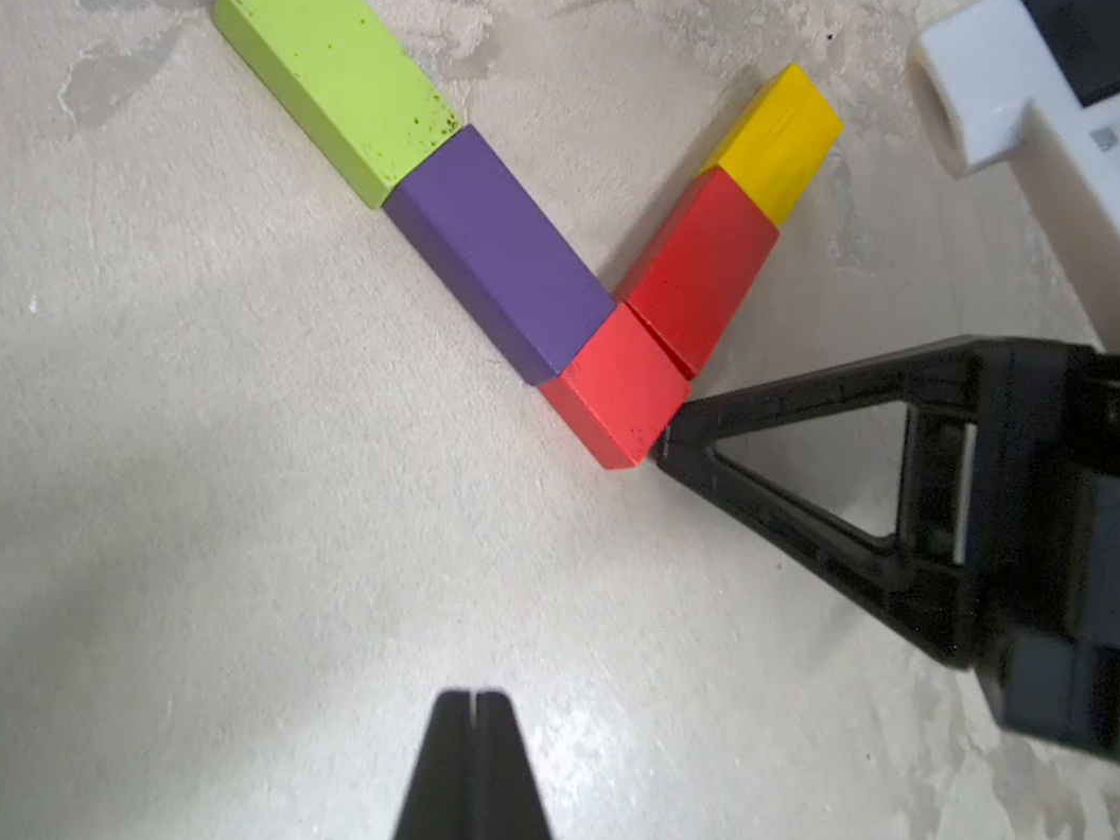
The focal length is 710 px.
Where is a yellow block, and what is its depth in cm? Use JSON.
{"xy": [772, 152], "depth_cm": 24.3}
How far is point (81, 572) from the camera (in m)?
0.140
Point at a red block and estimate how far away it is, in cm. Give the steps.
Location: (687, 284)
Endpoints: (654, 238), (743, 299)
Size in pixels = sqrt((743 - 654)^2 + (299 - 238)^2) = 108 px
Real size: about 3.3 cm
Depth = focal length * real size / size in pixels = 710 * 3.3 / 108 = 21.7 cm
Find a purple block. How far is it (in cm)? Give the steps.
Location: (461, 205)
Endpoints: (424, 163), (579, 350)
Size in pixels = sqrt((579 - 424)^2 + (350 - 163)^2) = 243 px
Real size: about 6.1 cm
Depth = focal length * real size / size in pixels = 710 * 6.1 / 243 = 17.8 cm
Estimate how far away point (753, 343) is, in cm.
23.4
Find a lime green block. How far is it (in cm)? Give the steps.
Location: (298, 23)
Endpoints: (286, 107), (383, 25)
Size in pixels = sqrt((383 - 286)^2 + (107 - 25)^2) = 127 px
Real size: about 3.3 cm
Depth = focal length * real size / size in pixels = 710 * 3.3 / 127 = 18.4 cm
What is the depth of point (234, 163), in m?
0.177
